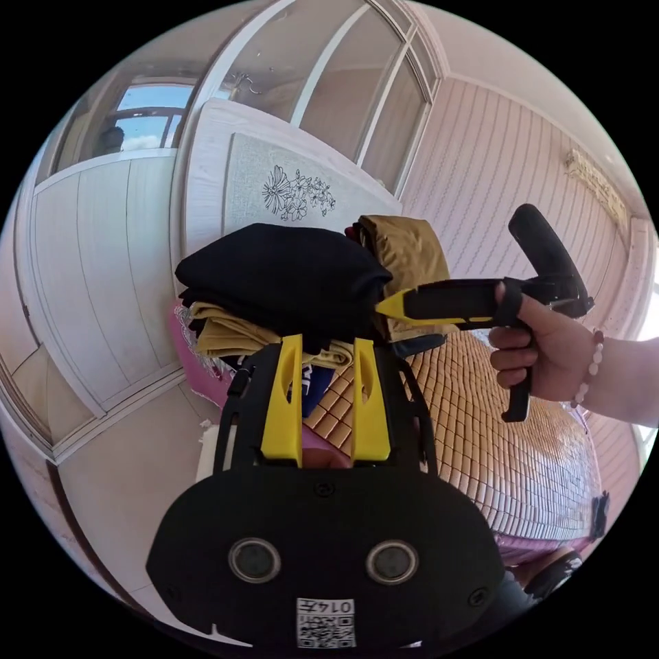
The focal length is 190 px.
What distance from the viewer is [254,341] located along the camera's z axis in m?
0.233

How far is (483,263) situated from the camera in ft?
4.912

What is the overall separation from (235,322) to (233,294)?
3.9 cm

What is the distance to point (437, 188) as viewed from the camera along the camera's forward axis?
139.1 centimetres

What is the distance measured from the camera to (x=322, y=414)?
0.295 m

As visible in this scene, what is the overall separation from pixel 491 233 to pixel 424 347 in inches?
73.38

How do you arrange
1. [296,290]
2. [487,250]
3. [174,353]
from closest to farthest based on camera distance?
[296,290], [174,353], [487,250]

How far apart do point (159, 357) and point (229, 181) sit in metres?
0.743

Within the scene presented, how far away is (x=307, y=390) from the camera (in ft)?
0.797

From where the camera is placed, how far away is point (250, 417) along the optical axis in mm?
70

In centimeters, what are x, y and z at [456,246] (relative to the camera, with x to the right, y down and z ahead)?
(126.3, -89.8, 157.4)

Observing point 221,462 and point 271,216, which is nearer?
point 221,462

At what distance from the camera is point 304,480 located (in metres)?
0.047

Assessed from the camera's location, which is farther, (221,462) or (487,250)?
(487,250)

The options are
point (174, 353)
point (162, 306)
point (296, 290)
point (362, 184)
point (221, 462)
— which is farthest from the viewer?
point (362, 184)

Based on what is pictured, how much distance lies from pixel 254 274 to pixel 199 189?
410mm

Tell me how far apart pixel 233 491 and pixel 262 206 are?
69.9cm

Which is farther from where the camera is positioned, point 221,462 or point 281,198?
point 281,198

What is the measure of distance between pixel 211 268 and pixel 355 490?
0.902 feet

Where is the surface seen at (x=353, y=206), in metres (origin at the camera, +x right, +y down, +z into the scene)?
(0.127, -0.726, 0.940)

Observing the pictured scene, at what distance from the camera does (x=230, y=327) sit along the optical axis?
0.756 feet

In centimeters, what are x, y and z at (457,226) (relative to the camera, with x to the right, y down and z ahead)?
(124.5, -107.6, 147.7)

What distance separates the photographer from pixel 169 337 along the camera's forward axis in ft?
2.096
